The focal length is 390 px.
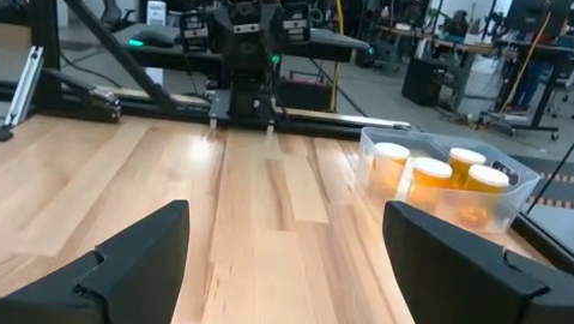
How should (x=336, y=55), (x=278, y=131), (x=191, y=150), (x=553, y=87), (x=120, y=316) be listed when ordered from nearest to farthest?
(x=120, y=316) → (x=191, y=150) → (x=278, y=131) → (x=336, y=55) → (x=553, y=87)

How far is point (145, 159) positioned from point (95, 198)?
126mm

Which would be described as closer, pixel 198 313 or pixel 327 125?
pixel 198 313

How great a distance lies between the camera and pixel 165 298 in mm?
84

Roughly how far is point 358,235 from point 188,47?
0.343 metres

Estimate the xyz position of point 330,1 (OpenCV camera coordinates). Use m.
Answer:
(0.164, -0.617, 1.482)

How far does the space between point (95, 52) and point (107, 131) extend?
5.204 metres

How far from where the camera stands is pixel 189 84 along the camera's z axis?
110.2cm

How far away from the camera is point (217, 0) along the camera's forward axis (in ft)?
1.807

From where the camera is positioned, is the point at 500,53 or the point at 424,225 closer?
the point at 424,225

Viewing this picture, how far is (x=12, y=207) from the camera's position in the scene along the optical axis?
0.393 metres

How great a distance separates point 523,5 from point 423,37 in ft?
3.931

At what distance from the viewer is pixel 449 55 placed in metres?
5.310

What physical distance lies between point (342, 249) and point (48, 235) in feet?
0.992

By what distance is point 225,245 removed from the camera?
1.313ft

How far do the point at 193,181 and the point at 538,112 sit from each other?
208.77 inches

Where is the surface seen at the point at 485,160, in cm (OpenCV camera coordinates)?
(27.5, -0.3, 55.8)

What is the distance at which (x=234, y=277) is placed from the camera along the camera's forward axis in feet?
1.180

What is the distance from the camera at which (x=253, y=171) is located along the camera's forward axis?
573 millimetres

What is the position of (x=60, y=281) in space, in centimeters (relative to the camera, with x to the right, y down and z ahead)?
(-3.6, 1.9, 5.9)

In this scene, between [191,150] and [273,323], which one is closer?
[273,323]

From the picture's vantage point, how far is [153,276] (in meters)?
0.076

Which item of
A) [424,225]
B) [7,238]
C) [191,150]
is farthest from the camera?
[191,150]
